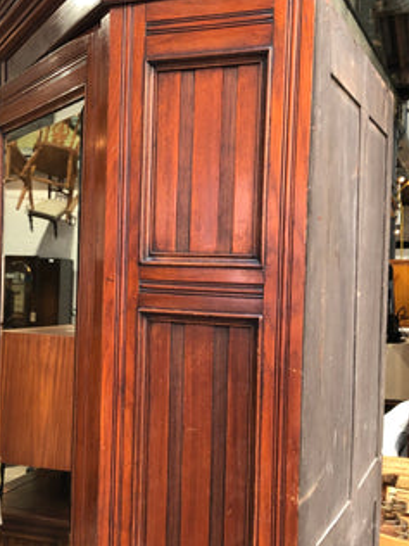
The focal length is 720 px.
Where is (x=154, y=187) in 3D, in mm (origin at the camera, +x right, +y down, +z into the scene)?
(-82, -137, 1164)

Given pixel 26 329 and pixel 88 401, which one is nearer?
pixel 88 401

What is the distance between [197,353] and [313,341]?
179mm

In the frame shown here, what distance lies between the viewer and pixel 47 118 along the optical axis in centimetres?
148

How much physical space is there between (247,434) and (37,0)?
97 cm

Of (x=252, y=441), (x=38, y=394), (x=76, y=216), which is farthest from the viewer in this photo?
(x=38, y=394)

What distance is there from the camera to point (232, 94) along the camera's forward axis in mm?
1128

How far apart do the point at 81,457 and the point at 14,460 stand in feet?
1.32

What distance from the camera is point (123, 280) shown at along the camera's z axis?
1167 millimetres

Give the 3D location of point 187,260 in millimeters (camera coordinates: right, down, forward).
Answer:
(-28, -20, 1132)

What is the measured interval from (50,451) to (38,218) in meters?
0.49

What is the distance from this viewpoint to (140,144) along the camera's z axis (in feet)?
3.81

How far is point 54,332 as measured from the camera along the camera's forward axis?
1.50 m

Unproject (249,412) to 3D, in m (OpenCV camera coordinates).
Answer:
(0.07, 0.21, 1.12)

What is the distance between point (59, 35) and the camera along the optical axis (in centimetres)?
141

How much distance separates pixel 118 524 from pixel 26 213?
0.73 m

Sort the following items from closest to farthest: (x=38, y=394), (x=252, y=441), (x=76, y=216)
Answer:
(x=252, y=441)
(x=76, y=216)
(x=38, y=394)

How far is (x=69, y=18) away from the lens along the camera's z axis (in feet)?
4.44

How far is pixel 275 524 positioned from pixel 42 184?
33.2 inches

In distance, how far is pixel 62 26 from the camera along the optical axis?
4.56 ft

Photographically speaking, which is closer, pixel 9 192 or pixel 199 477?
pixel 199 477

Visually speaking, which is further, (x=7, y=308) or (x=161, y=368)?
(x=7, y=308)

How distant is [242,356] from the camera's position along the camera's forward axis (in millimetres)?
1120
